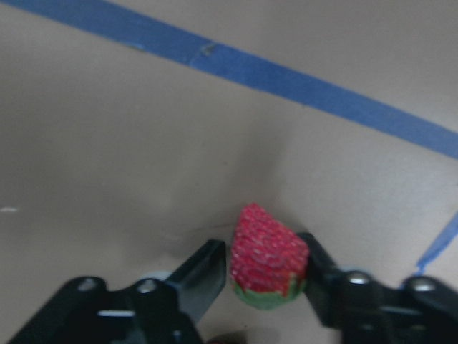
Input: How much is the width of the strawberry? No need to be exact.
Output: ~27 millimeters
